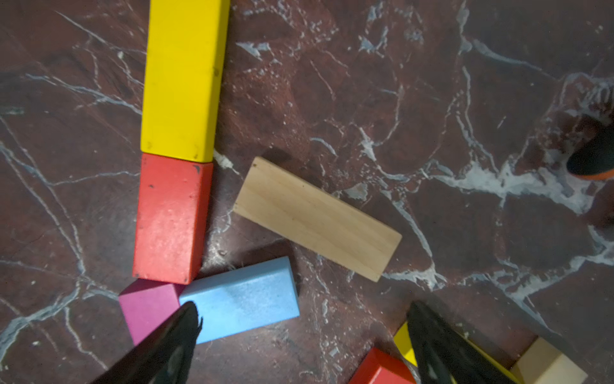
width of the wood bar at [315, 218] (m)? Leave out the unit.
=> 0.030
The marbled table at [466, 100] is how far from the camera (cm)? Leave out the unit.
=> 12.6
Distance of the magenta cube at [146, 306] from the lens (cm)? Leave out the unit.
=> 11.4
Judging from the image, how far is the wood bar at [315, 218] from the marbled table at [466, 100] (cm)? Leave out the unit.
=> 10.9
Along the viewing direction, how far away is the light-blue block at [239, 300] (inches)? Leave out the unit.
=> 4.6
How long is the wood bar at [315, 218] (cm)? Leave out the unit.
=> 8.9
